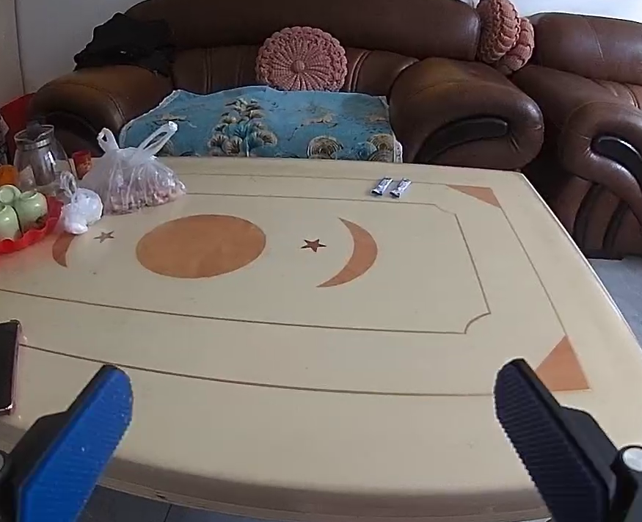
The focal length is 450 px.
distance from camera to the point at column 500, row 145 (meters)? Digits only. 1.32
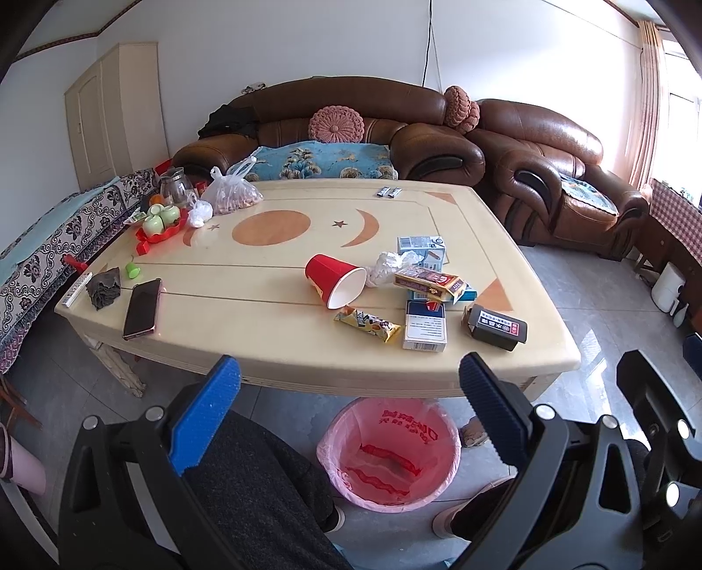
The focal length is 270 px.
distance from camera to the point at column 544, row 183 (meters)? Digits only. 1.18
